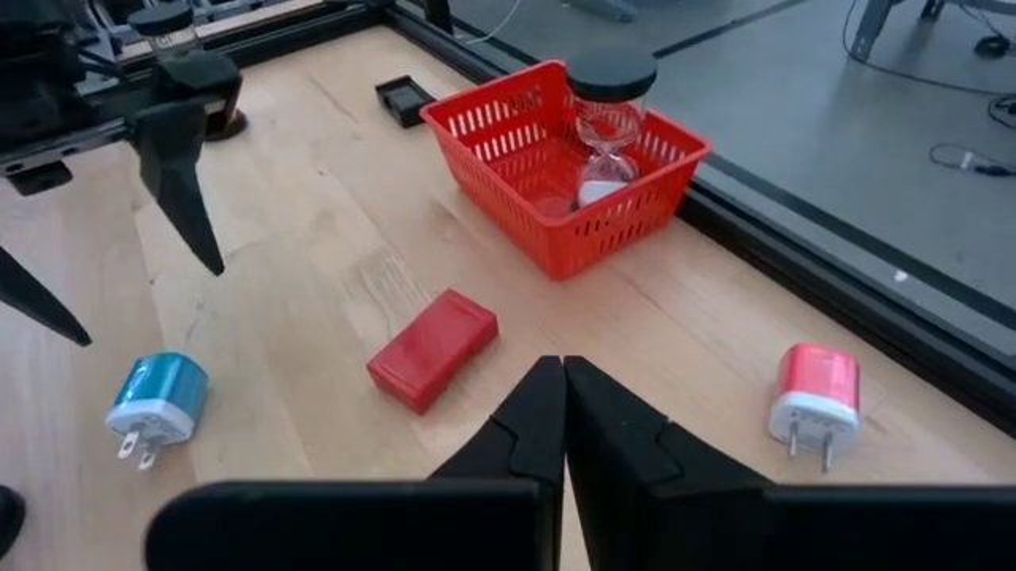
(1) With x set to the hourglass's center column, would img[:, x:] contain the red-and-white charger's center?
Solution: yes
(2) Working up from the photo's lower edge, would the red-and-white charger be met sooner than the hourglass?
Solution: yes
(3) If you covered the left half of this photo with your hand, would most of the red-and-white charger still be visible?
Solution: yes
